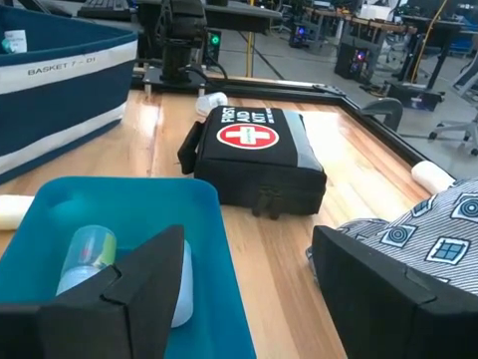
Please tell me the depth of the shallow teal plastic tray @ (136, 205) as seen from the camera. Report lengths in meters. Just the number.
Answer:
0.262
Please report the distance between the lens and the white roll @ (430, 176). Report lengths in meters. Just the number.
Answer:
0.422
What planar nudge makes the fingers point straight at the patterned cloth @ (468, 237)? Report lengths in meters. Just the number. Use signs: + is right and down.
Answer:
(0.142, 0.047)
Verify: TCP axis passes within 0.05 meters of the shallow teal plastic tray @ (136, 205). True or false?
Answer:
False
In which lateral direction, left or right, does the white roll @ (430, 176) sit relative to the gripper?
Answer:
right
